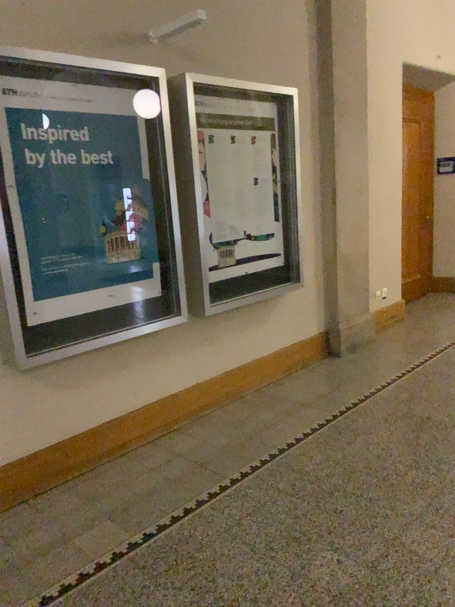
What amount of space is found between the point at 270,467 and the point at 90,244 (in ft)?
5.12

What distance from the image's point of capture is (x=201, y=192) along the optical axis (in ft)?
10.7

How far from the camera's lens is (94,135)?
2.69 m

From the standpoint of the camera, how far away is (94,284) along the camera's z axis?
9.10 ft

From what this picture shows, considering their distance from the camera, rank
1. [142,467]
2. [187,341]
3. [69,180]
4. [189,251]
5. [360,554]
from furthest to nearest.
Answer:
[187,341]
[189,251]
[142,467]
[69,180]
[360,554]

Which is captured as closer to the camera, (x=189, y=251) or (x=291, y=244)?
(x=189, y=251)

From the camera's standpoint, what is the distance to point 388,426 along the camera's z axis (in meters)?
3.08

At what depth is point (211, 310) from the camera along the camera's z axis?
334 cm

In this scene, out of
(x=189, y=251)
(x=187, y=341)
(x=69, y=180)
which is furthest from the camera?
(x=187, y=341)

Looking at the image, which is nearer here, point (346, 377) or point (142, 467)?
point (142, 467)

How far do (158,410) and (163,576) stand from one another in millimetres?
1317

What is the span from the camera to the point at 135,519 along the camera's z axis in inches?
93.0

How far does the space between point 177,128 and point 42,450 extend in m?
2.01

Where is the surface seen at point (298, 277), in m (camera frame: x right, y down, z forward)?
(0.59, -0.16, 4.07)

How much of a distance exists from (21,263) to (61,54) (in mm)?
1089

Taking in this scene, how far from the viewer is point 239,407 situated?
3.56 m

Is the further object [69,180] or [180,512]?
[69,180]

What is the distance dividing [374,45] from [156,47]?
264 centimetres

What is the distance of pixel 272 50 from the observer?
12.2 feet

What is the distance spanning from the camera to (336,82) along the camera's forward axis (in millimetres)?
4207

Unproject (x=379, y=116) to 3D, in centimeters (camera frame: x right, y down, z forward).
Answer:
(149, -177, 491)

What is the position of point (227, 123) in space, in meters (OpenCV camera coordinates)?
(0.01, -1.17, 3.38)

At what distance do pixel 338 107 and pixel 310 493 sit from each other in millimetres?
3167
